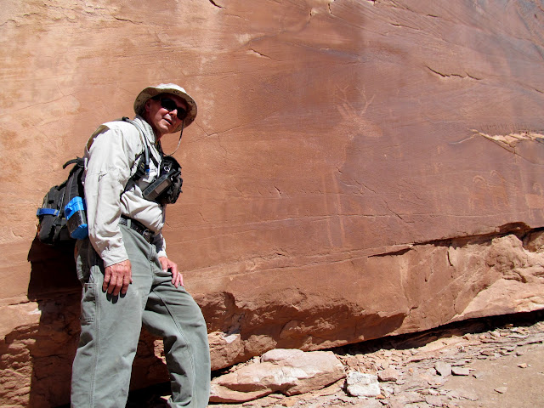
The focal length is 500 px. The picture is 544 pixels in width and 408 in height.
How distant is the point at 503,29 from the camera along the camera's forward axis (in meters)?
3.62

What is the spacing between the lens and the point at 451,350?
3199 mm

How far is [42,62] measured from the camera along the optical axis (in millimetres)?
2391

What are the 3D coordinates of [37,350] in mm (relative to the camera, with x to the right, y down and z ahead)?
(-1060, 664, 2256)

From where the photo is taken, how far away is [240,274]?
265 cm

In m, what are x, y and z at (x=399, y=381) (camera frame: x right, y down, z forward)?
(0.71, 1.00, 2.80)

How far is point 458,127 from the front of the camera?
3.31 metres

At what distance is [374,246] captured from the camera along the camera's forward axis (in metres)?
2.97

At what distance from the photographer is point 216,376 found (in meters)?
2.71

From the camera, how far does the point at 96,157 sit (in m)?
1.86

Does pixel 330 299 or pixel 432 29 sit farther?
pixel 432 29

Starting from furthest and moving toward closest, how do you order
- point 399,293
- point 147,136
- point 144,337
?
point 399,293 → point 144,337 → point 147,136

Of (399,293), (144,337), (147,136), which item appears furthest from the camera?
(399,293)

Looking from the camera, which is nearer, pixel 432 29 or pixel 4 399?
pixel 4 399

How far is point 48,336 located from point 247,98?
1.58 meters

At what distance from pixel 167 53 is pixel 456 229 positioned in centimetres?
205

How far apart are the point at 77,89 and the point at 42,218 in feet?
2.44

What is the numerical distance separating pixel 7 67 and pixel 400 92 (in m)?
2.23

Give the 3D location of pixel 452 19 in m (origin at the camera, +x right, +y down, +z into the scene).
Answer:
(1.25, -1.27, 3.45)

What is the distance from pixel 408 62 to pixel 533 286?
177 centimetres

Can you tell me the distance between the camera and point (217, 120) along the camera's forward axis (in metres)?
2.71

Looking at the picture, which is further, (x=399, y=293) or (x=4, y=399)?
(x=399, y=293)

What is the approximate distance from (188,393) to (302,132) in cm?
157
